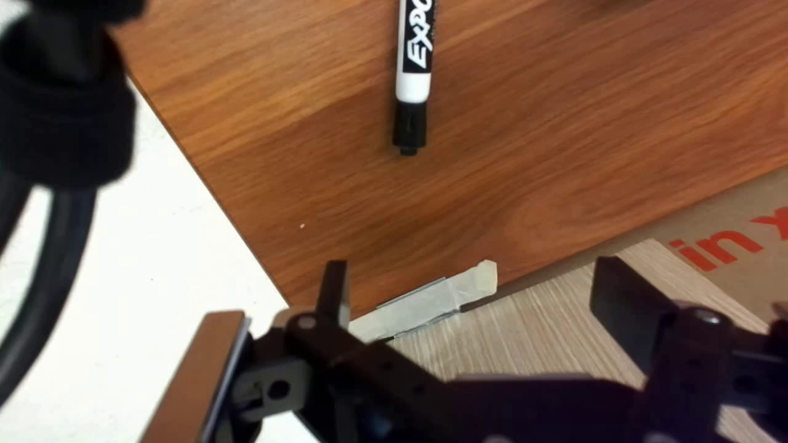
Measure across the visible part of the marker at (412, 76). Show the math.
Actual size ≈ 1.7 cm
Edge pixels: (395, 76), (431, 78)
Size in pixels = sqrt((431 - 395)^2 + (78 - 76)^2) = 36 px
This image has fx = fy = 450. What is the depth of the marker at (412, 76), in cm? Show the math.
Depth = focal length * actual size / size in pixels = 450 * 1.7 / 36 = 21.2 cm
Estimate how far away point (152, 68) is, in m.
0.217
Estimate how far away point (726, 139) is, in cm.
25.7
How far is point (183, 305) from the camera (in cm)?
114.6
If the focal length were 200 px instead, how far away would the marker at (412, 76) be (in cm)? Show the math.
Depth = focal length * actual size / size in pixels = 200 * 1.7 / 36 = 9.4 cm
